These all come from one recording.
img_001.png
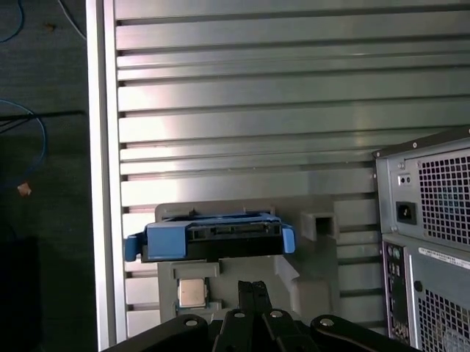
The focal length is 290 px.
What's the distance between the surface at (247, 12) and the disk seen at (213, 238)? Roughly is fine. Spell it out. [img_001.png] thirty centimetres
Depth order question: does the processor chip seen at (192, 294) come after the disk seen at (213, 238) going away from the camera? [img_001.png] yes
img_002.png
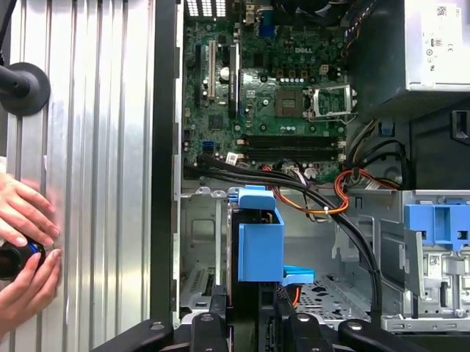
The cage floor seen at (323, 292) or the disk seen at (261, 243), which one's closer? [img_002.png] the disk
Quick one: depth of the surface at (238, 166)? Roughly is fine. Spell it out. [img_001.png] thirty-six centimetres
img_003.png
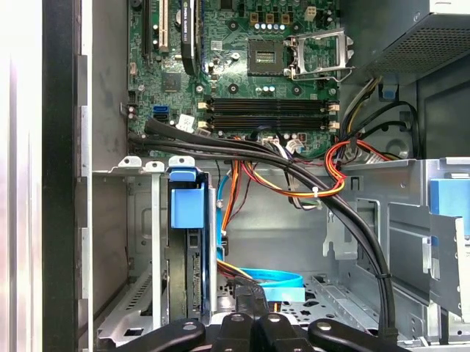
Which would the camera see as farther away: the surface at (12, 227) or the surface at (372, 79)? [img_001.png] the surface at (12, 227)
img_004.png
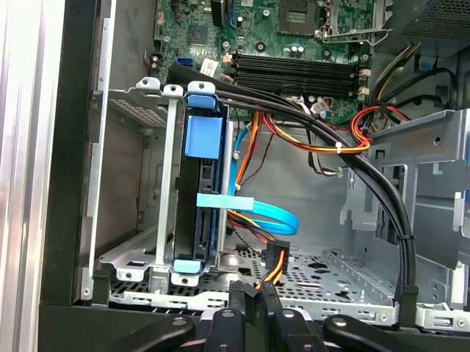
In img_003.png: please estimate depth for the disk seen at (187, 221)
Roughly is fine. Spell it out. nineteen centimetres
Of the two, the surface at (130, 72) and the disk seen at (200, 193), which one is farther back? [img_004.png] the surface at (130, 72)
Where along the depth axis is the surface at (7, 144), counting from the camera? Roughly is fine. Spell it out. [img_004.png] thirty-four centimetres
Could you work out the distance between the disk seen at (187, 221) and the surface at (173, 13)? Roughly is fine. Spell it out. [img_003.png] twenty-six centimetres
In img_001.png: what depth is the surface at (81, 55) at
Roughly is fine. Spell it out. one hundred twenty-one centimetres
